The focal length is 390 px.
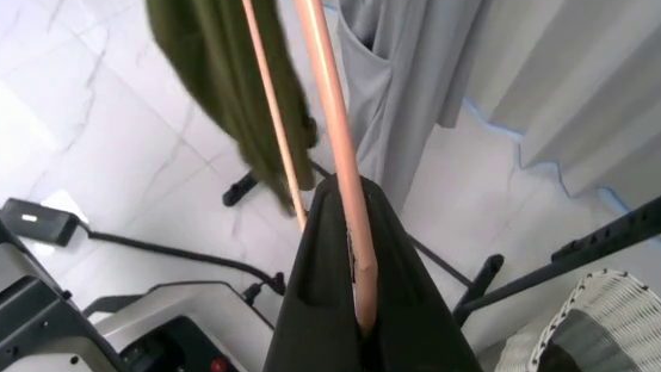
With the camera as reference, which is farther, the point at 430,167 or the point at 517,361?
the point at 430,167

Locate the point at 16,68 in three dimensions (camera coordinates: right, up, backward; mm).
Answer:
(-1144, 428, -1338)

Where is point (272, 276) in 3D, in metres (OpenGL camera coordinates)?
(-0.166, -0.256, -1.082)

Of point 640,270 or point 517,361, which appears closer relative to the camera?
point 517,361

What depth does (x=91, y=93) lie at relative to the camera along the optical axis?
1.32 m

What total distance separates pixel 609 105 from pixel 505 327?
0.64 metres

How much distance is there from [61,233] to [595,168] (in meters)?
1.53

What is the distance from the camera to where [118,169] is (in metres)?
1.19

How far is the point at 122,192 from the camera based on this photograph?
45.50 inches

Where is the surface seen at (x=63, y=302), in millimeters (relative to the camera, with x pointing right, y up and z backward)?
(-282, -123, -385)

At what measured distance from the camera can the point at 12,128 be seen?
3.996 ft

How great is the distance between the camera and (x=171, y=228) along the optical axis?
111.8cm

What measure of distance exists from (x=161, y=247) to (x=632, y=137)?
51.10 inches

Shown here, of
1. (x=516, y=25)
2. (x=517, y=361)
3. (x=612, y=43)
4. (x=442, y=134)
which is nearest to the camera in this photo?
(x=517, y=361)

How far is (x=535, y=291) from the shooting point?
3.592 feet

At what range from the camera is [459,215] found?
1.20 m

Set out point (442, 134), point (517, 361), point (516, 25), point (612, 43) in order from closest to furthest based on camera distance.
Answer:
point (517, 361) → point (612, 43) → point (516, 25) → point (442, 134)

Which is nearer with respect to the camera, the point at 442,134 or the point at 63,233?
the point at 63,233

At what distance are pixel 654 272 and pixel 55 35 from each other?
221.0cm

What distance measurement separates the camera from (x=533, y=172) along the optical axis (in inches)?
50.45

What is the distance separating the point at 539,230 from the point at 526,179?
0.18 m

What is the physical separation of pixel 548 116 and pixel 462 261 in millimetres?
492

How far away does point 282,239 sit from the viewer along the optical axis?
1136mm
